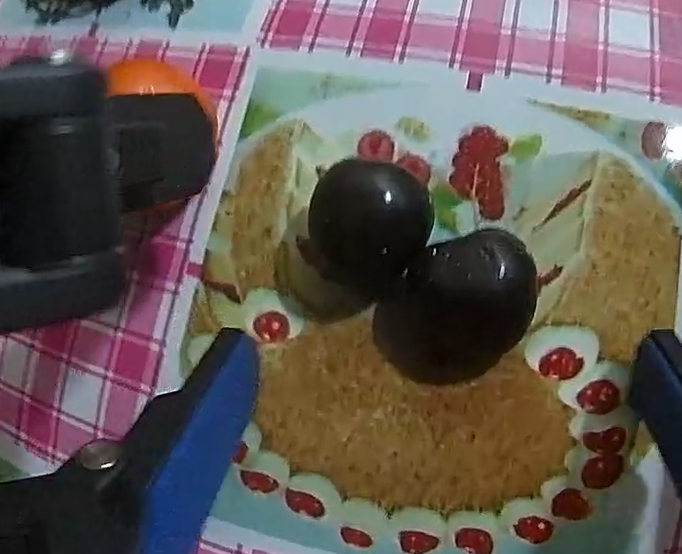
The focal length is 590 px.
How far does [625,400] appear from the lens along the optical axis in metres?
0.12

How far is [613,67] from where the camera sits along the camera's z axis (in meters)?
0.13

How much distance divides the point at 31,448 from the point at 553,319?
140mm

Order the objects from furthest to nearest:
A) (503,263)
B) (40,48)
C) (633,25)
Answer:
(40,48) > (633,25) > (503,263)

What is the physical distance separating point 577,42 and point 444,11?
1.45 inches

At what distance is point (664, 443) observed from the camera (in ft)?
0.30

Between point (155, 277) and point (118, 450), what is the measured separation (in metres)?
0.07

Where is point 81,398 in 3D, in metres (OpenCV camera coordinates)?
(-0.069, 0.033, 0.142)

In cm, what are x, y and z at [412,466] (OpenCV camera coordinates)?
(1.4, 4.2, 12.4)

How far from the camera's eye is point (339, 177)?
0.12 metres

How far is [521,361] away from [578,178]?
0.147ft

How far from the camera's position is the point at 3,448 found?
14.4cm

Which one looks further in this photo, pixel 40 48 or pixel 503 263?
pixel 40 48

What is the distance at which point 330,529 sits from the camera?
12.5 cm

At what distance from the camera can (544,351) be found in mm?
123

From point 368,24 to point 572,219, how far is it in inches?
2.93

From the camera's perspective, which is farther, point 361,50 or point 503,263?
point 361,50

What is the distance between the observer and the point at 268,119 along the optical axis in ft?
0.48

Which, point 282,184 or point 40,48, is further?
point 40,48

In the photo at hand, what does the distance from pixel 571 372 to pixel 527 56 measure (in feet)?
0.26

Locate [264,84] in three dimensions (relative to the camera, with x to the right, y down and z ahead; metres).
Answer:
(-0.021, -0.050, 0.149)

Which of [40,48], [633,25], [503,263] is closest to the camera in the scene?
[503,263]

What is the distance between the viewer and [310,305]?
0.14 meters
